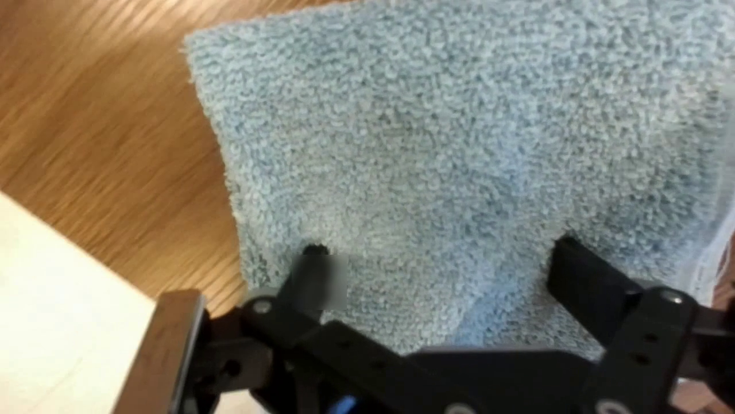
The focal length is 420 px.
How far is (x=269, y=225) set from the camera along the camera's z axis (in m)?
0.141

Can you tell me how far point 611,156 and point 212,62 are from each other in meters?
0.125

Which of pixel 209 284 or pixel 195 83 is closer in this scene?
pixel 195 83

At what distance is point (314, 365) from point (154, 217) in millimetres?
96

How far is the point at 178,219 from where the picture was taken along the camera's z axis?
0.494 ft

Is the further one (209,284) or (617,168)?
(209,284)

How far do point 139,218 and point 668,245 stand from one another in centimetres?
18.1

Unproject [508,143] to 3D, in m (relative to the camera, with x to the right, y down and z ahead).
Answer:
(0.044, -0.020, 0.131)

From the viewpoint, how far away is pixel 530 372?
84 mm

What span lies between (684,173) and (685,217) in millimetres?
15

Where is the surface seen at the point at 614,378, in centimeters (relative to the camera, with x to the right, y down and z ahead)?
(4.4, 3.0, 7.6)

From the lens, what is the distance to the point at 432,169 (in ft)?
0.435

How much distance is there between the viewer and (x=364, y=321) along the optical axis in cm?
15.6

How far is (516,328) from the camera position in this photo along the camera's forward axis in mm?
159

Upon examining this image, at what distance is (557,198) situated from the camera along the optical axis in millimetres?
140

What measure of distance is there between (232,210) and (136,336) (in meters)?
0.076

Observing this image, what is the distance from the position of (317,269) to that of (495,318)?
0.072 m

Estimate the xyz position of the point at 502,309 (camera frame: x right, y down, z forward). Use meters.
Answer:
(0.050, 0.037, 0.156)

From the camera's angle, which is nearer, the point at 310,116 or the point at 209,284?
the point at 310,116

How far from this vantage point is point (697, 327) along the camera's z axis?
0.331 ft

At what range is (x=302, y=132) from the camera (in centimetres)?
13.1
